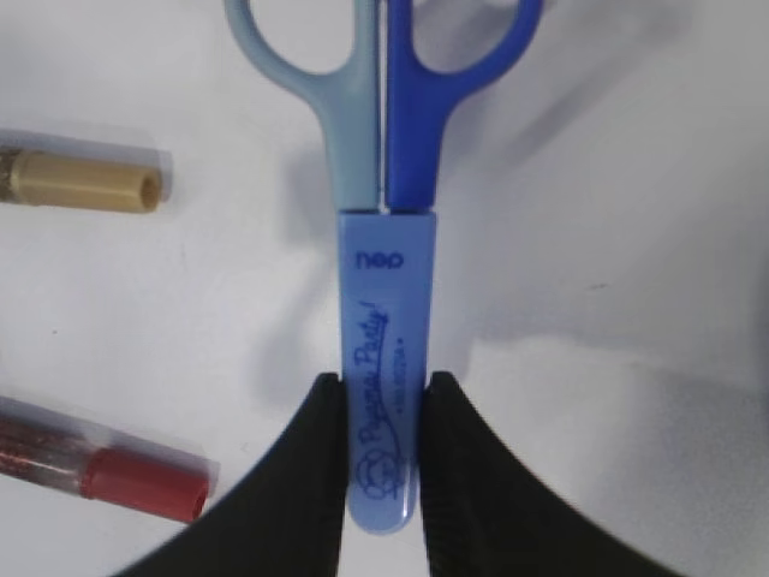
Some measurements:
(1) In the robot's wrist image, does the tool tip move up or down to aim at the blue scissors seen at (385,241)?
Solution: Up.
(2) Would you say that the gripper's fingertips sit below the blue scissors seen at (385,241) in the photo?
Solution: Yes.
